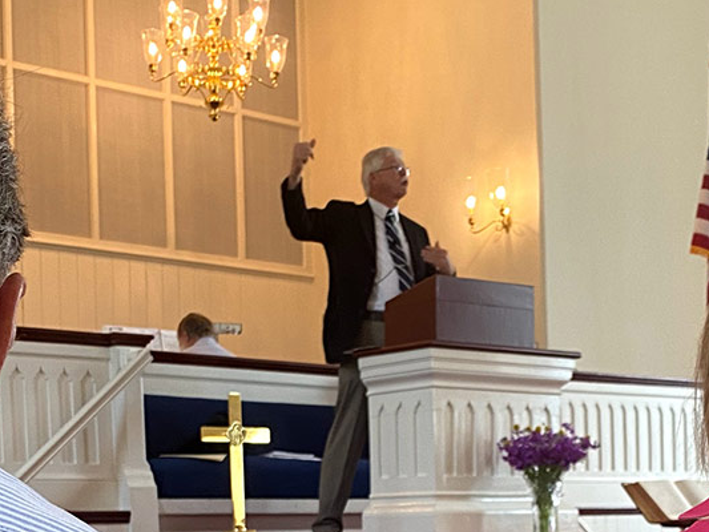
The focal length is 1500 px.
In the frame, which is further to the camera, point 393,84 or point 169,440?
point 393,84

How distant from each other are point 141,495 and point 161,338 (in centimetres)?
333

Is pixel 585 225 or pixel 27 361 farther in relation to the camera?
pixel 585 225

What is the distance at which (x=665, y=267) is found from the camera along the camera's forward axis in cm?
1106

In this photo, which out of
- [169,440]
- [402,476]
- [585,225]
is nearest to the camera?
[402,476]

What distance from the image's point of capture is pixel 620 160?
36.0 ft

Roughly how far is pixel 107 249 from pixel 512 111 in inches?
126

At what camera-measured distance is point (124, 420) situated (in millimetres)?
7192

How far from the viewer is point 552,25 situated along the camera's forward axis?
10776mm

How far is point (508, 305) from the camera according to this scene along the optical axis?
650 cm

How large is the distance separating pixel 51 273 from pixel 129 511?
4347mm

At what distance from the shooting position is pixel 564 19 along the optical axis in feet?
35.6

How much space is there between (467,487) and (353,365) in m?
0.78

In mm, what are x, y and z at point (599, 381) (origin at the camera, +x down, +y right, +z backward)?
(617, 1312, -8027)

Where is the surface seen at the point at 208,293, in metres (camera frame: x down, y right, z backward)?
(0.22, -1.16, -11.89)

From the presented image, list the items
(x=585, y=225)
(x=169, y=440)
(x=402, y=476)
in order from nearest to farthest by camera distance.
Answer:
(x=402, y=476), (x=169, y=440), (x=585, y=225)

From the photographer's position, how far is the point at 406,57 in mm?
11870

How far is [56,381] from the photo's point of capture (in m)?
7.05

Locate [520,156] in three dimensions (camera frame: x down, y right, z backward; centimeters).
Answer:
(-79, 119, -1075)

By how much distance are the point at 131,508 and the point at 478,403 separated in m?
1.84

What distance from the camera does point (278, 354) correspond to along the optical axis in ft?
40.6

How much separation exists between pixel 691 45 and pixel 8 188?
36.2ft

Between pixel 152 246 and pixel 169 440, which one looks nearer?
pixel 169 440
